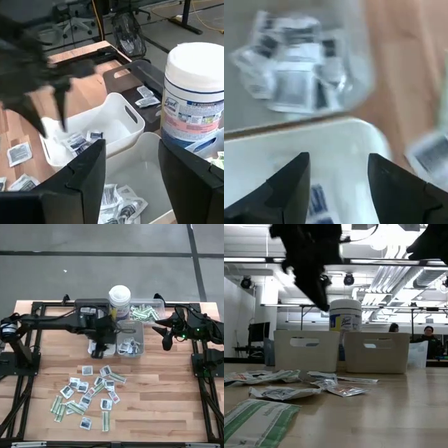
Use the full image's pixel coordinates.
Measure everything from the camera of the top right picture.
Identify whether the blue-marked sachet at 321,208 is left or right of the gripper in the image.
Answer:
left
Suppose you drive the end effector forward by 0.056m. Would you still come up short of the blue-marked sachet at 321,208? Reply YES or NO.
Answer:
YES
